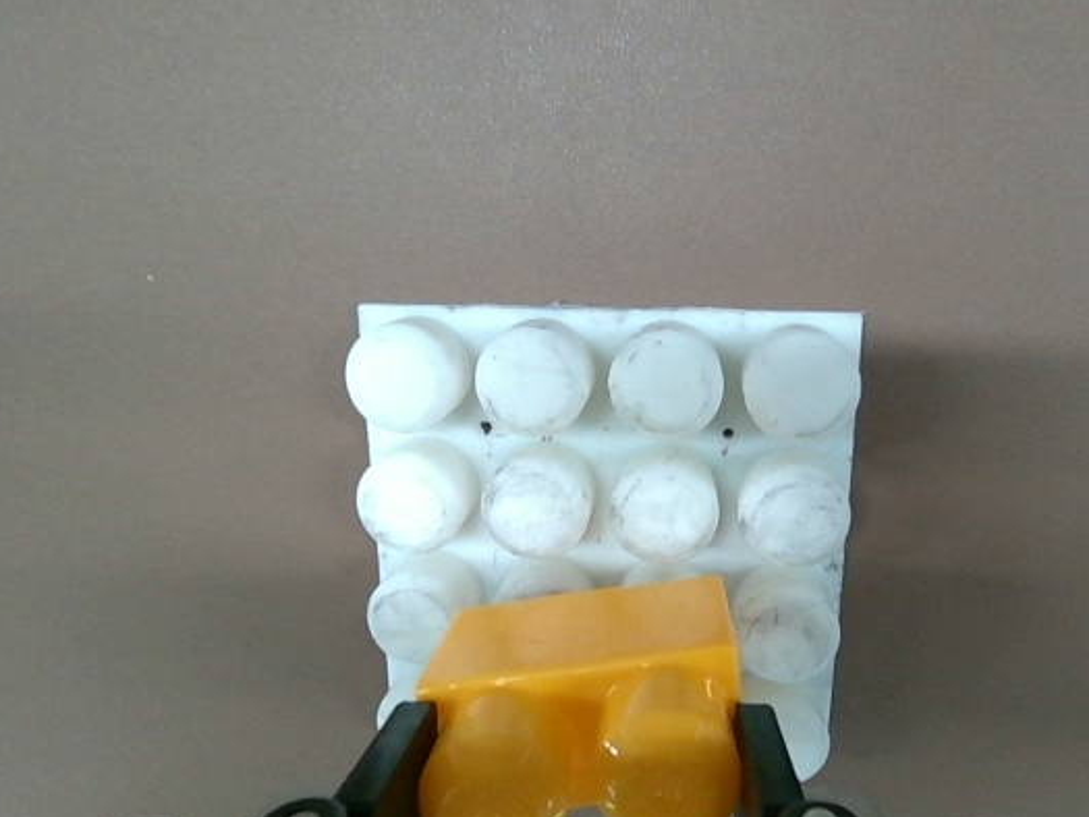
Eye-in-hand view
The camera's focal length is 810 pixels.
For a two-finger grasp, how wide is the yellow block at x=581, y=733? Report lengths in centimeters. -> 5.7
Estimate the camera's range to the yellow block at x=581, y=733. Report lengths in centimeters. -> 15.5
